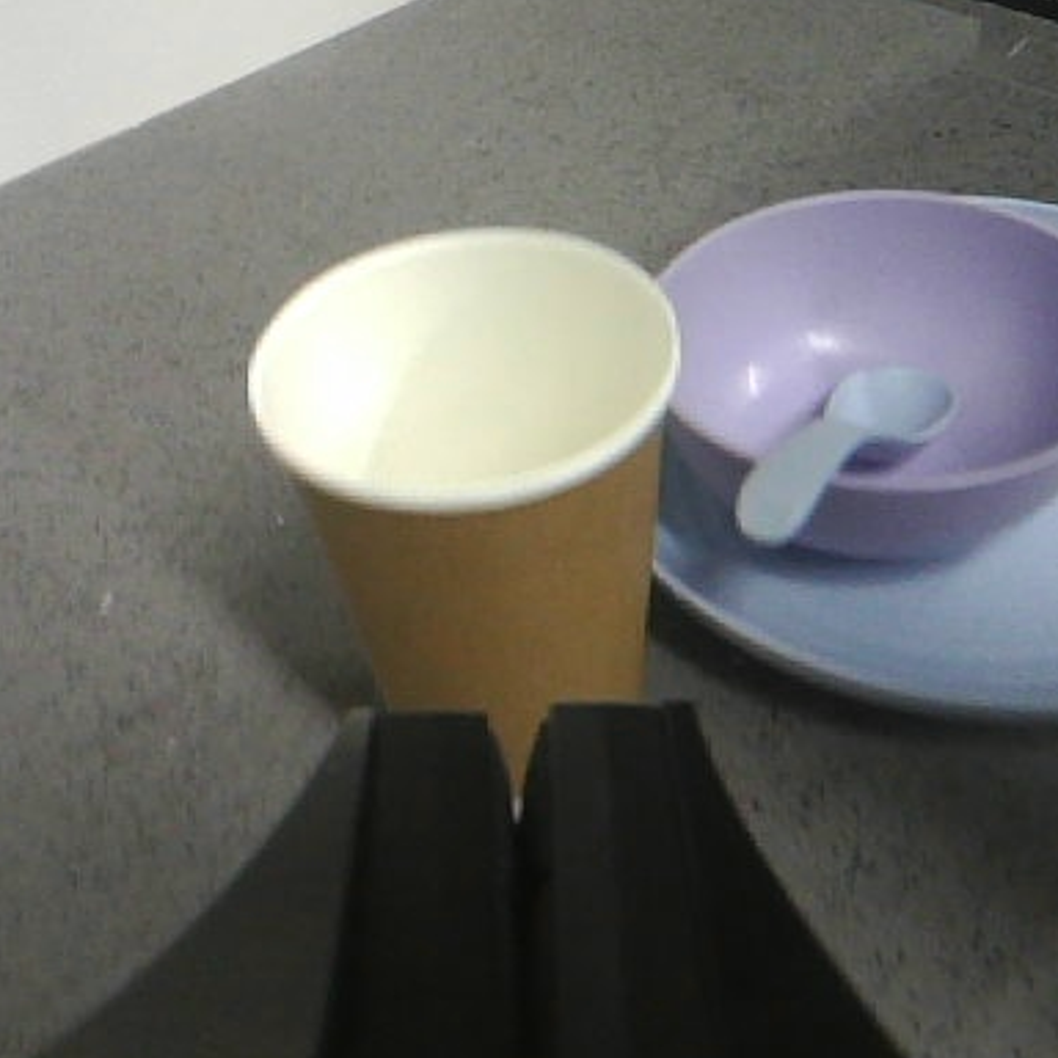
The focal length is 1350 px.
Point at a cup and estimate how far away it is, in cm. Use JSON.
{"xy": [458, 392], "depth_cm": 32.1}
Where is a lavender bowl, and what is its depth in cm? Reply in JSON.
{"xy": [819, 287], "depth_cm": 43.4}
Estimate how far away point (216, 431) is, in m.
0.47
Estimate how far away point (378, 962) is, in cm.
8.3
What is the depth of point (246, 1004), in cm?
7.4
